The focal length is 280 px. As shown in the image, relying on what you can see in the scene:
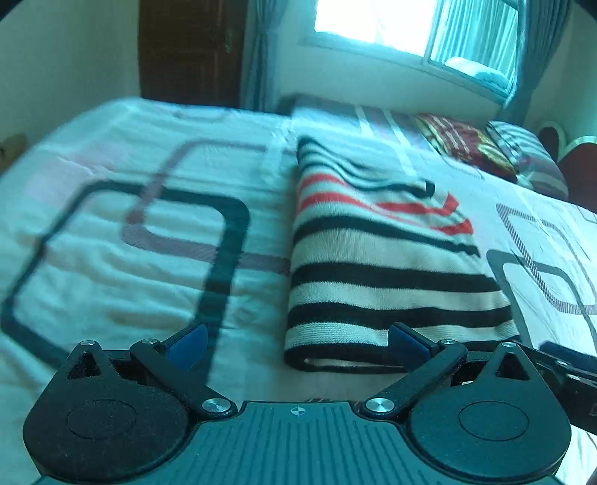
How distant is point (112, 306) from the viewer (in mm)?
191

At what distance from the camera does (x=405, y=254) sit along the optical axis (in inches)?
8.92

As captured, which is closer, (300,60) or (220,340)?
(220,340)

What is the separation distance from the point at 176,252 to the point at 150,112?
14.95 inches

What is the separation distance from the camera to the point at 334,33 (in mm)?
1350

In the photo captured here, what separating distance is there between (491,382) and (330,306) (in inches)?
5.14

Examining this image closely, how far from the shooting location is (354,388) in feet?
0.618

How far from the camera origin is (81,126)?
342 mm

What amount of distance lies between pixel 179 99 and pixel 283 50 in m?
0.814

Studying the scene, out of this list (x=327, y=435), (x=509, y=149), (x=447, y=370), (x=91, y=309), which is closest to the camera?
(x=327, y=435)

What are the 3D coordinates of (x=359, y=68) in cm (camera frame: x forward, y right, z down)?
(144.8, 40.3, -123.7)

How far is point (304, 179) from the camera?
27.6 cm

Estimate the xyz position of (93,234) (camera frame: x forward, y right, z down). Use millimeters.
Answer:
(228, -207, -28)

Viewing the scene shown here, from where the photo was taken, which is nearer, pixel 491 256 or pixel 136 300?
pixel 136 300

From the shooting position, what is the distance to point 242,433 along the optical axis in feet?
0.174

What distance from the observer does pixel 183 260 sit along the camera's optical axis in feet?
0.775

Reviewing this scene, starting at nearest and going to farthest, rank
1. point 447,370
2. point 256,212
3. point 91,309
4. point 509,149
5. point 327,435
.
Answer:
point 327,435
point 447,370
point 91,309
point 256,212
point 509,149

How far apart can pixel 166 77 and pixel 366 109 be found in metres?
1.403

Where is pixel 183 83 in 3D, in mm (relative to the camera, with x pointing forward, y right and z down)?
(1531, -793, -1241)

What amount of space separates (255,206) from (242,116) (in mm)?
269

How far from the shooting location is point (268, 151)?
1.244 ft

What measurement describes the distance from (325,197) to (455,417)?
214mm

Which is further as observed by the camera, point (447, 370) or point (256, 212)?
point (256, 212)
